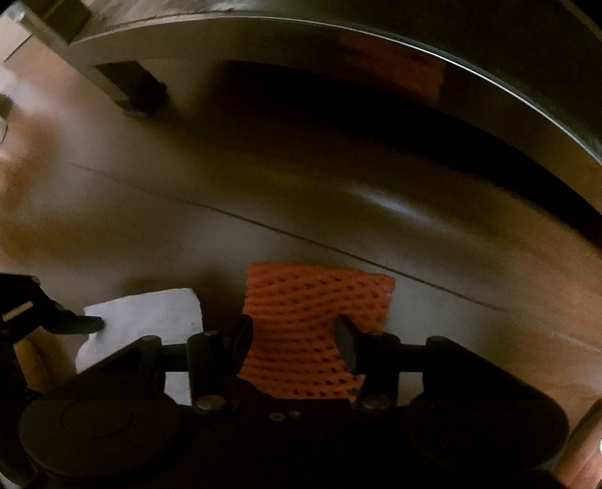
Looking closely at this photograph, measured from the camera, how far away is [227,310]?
0.564ft

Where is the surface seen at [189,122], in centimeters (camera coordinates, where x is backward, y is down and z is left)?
(-18.6, -10.2, 8.3)

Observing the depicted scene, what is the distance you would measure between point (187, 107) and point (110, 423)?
0.218 m

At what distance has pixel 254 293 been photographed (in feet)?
0.492

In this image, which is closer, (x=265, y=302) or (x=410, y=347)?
(x=410, y=347)

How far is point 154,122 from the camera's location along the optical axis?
19.1 cm

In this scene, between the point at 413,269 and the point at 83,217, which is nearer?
the point at 413,269

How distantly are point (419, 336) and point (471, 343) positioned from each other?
1.52 inches

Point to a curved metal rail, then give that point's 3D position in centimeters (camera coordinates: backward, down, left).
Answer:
[377, 32], at (-7.7, -8.4, -3.0)

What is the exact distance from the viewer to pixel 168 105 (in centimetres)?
19.1

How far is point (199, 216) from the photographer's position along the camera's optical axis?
0.179 metres

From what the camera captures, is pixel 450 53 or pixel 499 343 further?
pixel 499 343

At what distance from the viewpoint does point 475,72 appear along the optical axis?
0.243 ft

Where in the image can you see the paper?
(150, 312)

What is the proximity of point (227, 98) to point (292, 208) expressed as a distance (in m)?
0.105

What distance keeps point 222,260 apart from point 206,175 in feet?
0.199

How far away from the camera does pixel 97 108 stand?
0.666ft

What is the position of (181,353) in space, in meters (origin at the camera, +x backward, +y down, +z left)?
(-0.084, 0.032, 0.039)

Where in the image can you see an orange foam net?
(312,301)

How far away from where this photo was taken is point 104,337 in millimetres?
160
